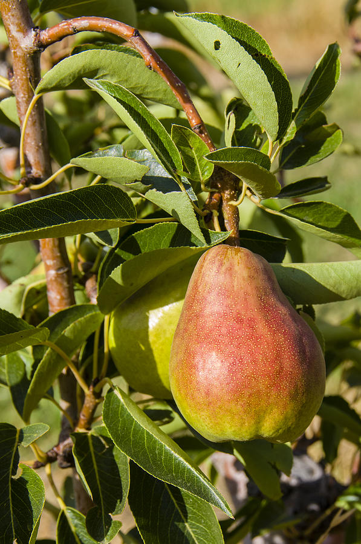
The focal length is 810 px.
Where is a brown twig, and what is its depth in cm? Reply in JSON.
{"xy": [139, 47], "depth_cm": 39.6}
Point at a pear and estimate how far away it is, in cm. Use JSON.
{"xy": [243, 353], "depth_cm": 36.0}
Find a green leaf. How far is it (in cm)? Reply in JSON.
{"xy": [109, 71], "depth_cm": 41.0}
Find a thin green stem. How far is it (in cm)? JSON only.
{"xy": [23, 133], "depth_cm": 42.1}
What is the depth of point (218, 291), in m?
0.381
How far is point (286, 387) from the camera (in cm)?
36.0
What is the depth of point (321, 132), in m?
0.433
